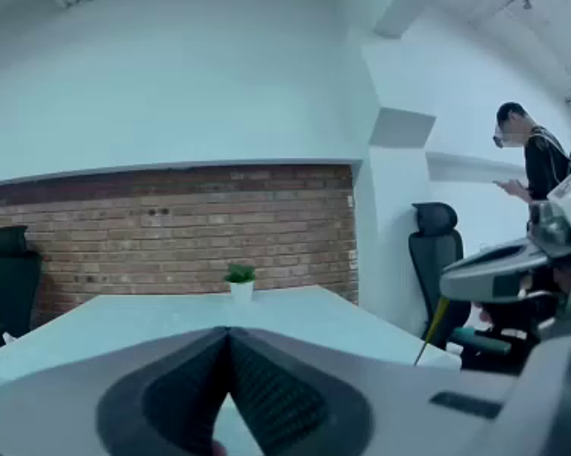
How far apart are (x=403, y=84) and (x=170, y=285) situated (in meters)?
1.620

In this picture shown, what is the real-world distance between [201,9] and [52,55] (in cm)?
101.3

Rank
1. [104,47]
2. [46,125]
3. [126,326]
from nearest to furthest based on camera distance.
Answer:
[126,326] → [46,125] → [104,47]

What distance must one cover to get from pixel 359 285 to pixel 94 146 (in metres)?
1.636

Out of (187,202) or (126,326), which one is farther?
(187,202)

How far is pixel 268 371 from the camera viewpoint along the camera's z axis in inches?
2.82

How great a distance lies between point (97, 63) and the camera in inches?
32.80

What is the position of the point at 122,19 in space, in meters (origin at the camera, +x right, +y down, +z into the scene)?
(-0.939, -1.326, 0.863)

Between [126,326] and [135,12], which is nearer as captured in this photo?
[126,326]

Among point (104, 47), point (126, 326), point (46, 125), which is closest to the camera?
point (126, 326)

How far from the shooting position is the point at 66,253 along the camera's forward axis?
899 millimetres

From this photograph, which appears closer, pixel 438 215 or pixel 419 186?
pixel 438 215

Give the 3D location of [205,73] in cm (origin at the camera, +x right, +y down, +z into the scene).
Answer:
(-38.8, -82.1, 100.9)

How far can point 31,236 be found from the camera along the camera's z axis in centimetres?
82.7

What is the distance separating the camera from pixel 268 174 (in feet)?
4.025

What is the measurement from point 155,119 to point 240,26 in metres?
0.787

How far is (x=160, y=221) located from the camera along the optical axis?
106.1cm

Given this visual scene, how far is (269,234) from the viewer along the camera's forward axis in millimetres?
1218

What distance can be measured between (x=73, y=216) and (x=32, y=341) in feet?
2.606

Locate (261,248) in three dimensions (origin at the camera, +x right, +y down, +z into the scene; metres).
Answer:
(-0.121, 0.109, 1.204)

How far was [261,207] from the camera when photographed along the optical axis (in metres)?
1.212

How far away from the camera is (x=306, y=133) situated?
114.8 cm

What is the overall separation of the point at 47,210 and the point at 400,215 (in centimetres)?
197.5
